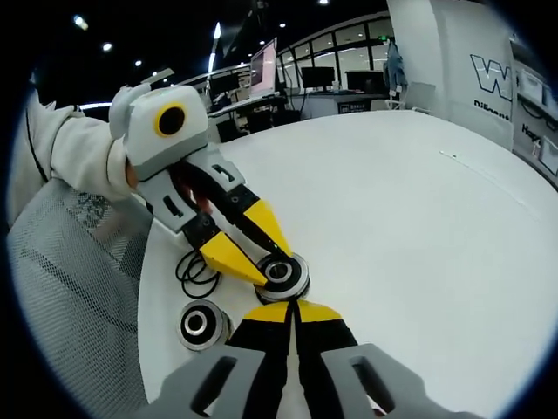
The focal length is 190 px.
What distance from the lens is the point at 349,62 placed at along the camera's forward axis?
2765 millimetres

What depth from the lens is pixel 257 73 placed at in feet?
2.158

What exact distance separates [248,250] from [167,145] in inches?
4.66

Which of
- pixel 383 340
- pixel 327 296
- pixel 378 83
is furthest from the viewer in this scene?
pixel 378 83

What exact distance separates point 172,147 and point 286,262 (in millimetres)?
124

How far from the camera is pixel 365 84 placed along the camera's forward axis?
71.88 inches

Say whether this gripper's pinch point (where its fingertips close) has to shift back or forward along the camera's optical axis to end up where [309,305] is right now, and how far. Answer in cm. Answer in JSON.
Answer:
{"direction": "back", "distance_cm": 2.3}

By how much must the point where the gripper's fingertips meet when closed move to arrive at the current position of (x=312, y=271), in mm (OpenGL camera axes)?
(15, 16, -17)

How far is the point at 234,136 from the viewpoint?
3464mm

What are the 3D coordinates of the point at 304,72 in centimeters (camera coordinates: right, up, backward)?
(22.8, 200.5, -203.3)

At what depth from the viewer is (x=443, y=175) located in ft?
0.718

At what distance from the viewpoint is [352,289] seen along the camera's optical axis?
0.123m

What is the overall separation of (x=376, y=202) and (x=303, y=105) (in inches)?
97.24

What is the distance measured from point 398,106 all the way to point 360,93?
0.546 m

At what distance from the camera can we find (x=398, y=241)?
0.147m

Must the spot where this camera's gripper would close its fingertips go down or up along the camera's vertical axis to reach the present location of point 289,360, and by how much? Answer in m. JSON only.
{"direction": "down", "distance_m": 0.031}

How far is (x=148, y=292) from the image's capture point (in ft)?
0.464

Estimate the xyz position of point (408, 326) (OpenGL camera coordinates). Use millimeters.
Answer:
(82, -76, -88)

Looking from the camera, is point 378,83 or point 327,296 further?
point 378,83

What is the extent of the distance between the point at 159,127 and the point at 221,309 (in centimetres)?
14.5

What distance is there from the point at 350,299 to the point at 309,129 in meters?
0.475

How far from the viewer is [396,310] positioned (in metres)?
0.101

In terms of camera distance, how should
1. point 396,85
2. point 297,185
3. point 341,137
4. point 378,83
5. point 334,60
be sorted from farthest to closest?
point 334,60 → point 378,83 → point 396,85 → point 341,137 → point 297,185

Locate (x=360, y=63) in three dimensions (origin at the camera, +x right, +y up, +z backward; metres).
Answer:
(1.446, 3.031, -2.565)

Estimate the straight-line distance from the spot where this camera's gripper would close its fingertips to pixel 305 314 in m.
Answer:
0.038

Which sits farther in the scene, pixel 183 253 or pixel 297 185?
pixel 297 185

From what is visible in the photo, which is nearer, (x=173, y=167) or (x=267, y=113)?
(x=173, y=167)
